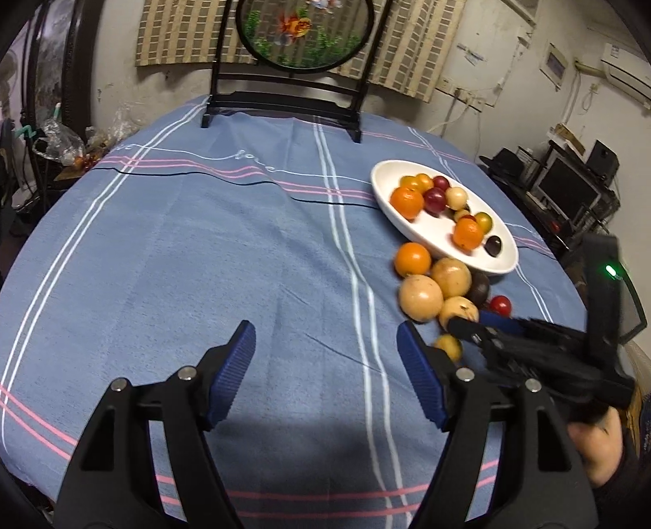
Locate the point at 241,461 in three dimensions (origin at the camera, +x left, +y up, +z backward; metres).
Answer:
(0.050, -0.118, -0.111)

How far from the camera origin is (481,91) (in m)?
0.965

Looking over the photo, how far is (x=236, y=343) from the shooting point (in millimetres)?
95

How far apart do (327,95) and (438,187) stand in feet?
3.124

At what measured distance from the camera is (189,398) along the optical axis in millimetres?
61

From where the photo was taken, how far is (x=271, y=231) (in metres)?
0.247

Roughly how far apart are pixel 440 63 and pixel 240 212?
1.169 m

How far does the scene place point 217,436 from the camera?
119mm

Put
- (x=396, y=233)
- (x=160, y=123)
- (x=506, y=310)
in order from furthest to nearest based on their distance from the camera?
(x=160, y=123)
(x=396, y=233)
(x=506, y=310)

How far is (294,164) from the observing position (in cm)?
36.3

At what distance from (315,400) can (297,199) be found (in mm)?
232

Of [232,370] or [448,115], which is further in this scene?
[448,115]

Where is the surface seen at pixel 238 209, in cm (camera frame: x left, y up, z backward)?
(9.3, 5.9, -25.6)

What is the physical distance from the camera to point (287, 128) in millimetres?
460

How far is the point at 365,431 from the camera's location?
0.470 feet

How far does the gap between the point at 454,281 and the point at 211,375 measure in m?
0.226

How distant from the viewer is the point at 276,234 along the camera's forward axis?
24.5cm

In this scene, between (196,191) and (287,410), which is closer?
(287,410)

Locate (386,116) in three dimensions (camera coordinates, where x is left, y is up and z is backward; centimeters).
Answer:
(-31.5, 75.7, -111.4)

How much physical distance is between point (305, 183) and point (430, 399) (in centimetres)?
31.1

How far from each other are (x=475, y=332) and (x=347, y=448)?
0.409 feet

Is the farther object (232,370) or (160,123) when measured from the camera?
(160,123)

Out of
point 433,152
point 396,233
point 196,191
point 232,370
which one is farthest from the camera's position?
point 433,152
